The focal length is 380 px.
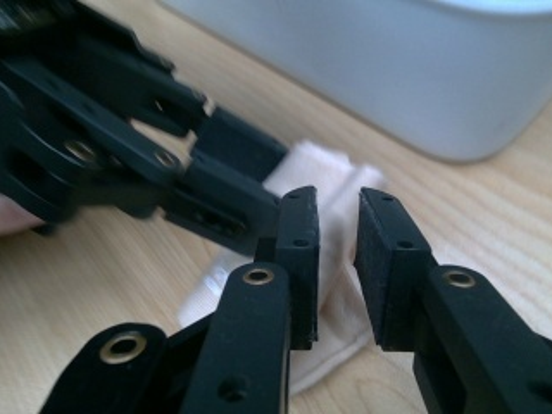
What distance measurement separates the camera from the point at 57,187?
0.097 m

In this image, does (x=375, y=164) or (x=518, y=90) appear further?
(x=375, y=164)

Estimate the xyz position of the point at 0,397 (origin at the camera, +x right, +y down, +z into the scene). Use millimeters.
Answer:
(-100, 70, 146)

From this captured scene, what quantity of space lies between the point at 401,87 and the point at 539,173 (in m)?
0.076

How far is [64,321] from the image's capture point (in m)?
0.158

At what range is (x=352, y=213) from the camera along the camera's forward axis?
10.4cm

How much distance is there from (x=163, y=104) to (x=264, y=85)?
81 millimetres

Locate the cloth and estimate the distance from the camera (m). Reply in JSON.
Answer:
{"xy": [326, 185], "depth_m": 0.105}

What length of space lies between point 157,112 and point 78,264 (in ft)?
0.253

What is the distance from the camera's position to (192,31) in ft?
0.862

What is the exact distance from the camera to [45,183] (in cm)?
9.8

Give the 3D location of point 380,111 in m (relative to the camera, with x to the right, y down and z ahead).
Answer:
(0.049, -0.045, 0.173)

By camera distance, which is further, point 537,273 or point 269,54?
point 269,54

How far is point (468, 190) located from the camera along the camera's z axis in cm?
16.0

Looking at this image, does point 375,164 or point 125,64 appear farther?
point 375,164

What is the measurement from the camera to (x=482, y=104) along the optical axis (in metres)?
0.132

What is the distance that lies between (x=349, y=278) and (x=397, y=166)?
8.3 cm

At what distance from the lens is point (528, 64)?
0.117m
